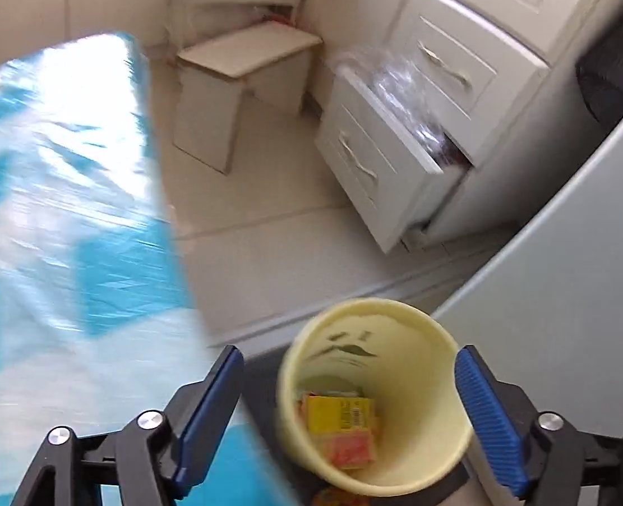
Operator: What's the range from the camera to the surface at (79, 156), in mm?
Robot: Relative to the camera, the surface at (79, 156) sits at a depth of 188 millimetres.
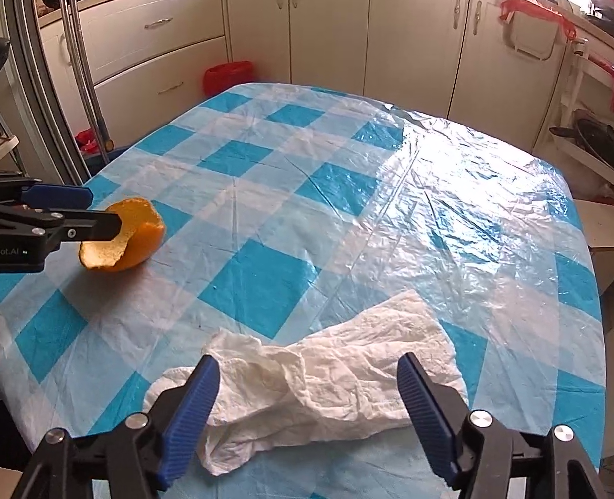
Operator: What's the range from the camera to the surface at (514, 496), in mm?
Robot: Relative to the camera, the surface at (514, 496) sits at a depth of 84 millimetres.
